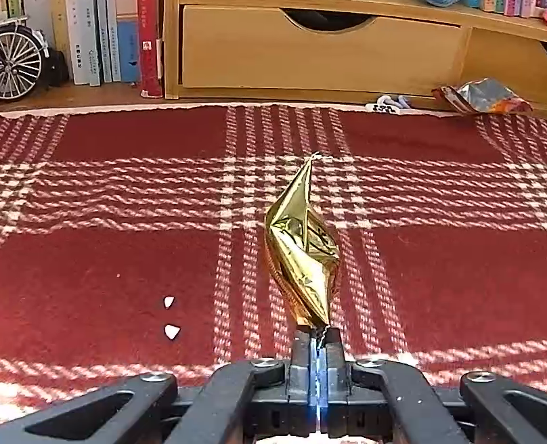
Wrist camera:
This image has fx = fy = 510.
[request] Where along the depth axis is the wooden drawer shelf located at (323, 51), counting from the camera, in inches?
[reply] About 15.7 in.
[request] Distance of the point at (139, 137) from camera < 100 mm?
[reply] No.
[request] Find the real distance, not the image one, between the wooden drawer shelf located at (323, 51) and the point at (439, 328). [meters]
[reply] About 0.260 m.
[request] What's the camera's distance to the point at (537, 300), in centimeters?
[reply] About 24.2 cm.
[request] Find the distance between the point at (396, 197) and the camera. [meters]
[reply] About 0.304 m.
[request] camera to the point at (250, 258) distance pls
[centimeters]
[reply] About 25.8 cm.
